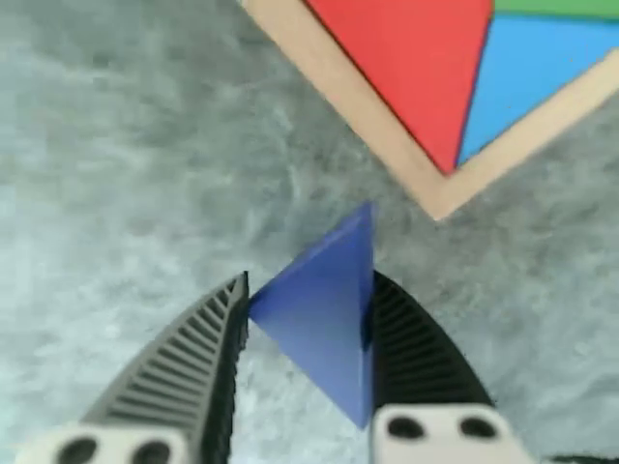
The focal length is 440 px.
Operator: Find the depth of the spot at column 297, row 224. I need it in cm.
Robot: 12.3
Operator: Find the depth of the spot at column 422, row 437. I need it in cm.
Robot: 7.2
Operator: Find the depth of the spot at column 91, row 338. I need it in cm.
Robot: 14.1
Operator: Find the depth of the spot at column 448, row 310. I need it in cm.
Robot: 14.6
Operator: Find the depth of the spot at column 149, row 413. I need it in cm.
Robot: 7.9
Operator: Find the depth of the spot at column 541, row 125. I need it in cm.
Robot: 10.5
